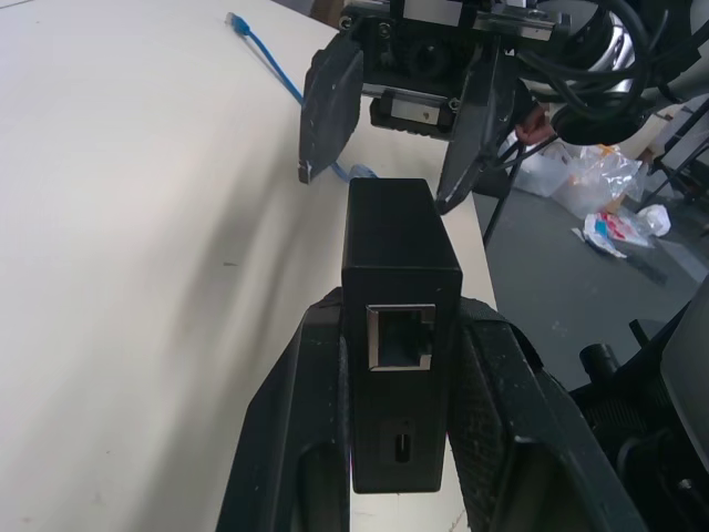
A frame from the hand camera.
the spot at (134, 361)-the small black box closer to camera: small black box
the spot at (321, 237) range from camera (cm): 27.6
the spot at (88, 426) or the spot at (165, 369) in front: spot at (88, 426)
